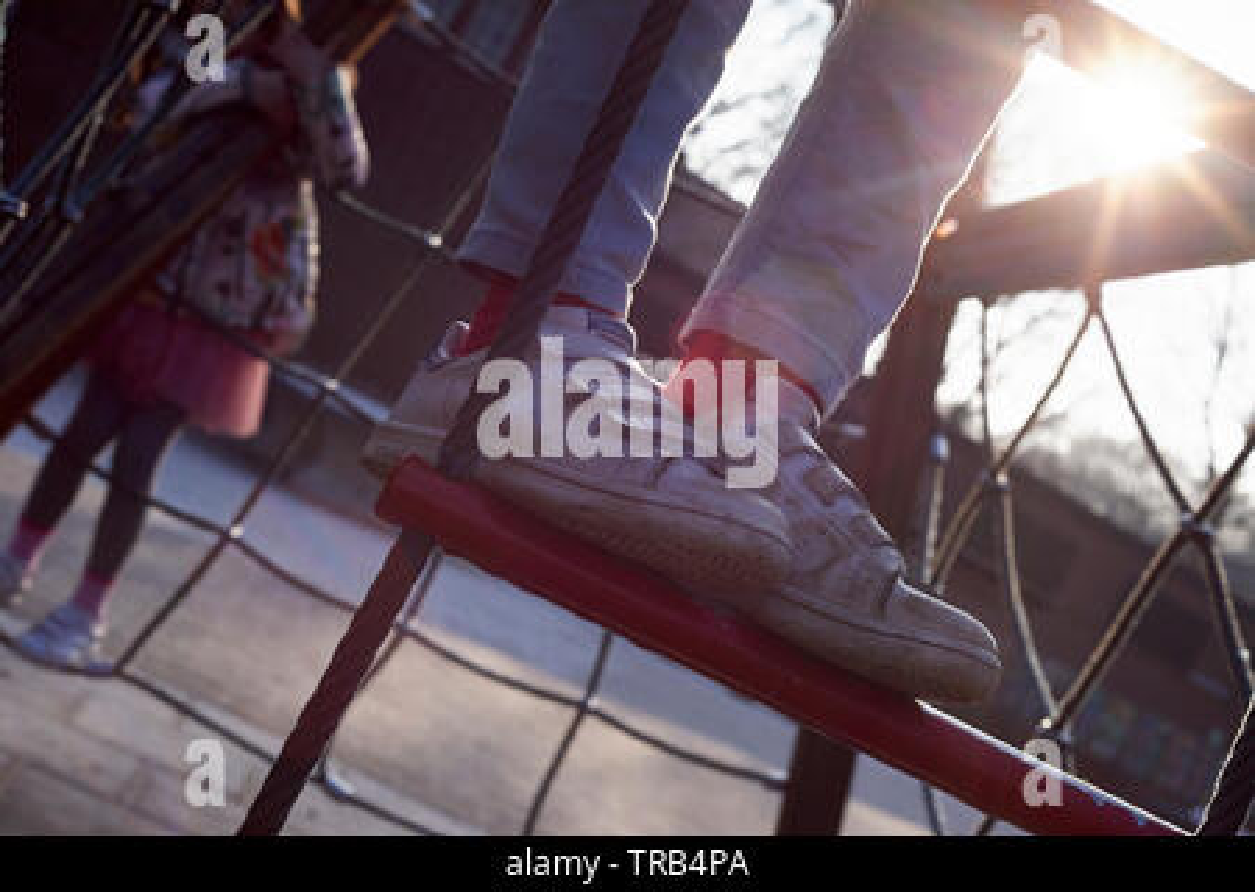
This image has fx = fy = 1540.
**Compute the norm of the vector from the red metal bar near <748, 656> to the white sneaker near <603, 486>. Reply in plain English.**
The segment joining the red metal bar near <748, 656> and the white sneaker near <603, 486> has a length of 103 millimeters.

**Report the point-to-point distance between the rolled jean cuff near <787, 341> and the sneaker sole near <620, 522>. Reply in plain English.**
Going straight from the rolled jean cuff near <787, 341> to the sneaker sole near <620, 522> covers 171 millimeters.

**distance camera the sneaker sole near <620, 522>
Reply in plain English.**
The sneaker sole near <620, 522> sits 708 millimeters from the camera.

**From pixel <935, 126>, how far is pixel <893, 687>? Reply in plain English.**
Pixel <935, 126> and pixel <893, 687> are 309 millimeters apart.

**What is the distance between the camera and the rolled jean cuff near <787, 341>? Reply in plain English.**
The depth at the rolled jean cuff near <787, 341> is 823 millimeters.

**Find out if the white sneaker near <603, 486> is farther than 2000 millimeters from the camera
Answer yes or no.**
no

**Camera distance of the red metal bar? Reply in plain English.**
The z-distance from the camera to the red metal bar is 688 millimeters.

